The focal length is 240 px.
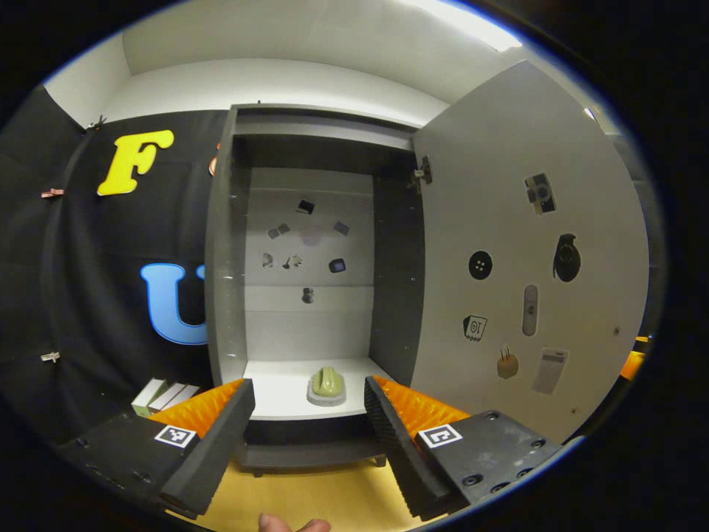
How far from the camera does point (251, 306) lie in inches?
23.97

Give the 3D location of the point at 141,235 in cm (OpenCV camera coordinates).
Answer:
(-70.0, -12.5, 54.4)

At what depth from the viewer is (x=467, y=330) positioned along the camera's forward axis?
12.82 inches

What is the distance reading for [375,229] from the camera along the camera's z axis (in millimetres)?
736

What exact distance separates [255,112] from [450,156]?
0.375 metres

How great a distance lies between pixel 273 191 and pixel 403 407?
71.8 centimetres

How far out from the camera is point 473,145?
303mm

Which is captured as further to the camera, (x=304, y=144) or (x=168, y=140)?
(x=168, y=140)

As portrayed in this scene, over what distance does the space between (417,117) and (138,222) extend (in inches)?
54.65

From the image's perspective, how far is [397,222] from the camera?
584mm

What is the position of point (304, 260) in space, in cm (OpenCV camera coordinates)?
(-14.6, -1.9, 68.3)

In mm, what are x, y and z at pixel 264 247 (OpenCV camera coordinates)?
(-261, -64, 648)

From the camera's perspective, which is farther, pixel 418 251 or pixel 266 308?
pixel 266 308

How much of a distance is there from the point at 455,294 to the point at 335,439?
0.500 m

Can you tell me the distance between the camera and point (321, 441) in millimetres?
438

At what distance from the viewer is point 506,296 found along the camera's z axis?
26.8 cm

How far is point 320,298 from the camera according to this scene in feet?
2.216

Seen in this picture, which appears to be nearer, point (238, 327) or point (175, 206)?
point (238, 327)

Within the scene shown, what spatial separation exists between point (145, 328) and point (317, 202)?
0.774 m

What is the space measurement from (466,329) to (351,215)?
0.540 meters

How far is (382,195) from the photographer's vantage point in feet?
2.229
